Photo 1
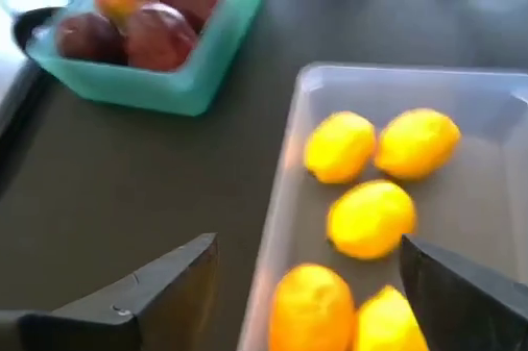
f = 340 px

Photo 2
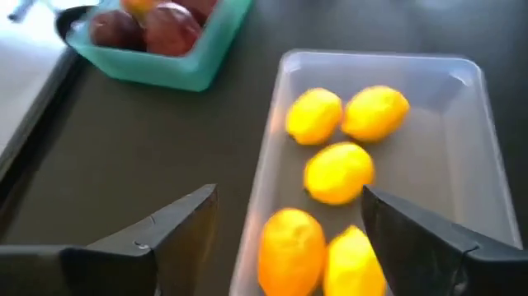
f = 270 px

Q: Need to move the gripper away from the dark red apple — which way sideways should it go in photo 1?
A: right
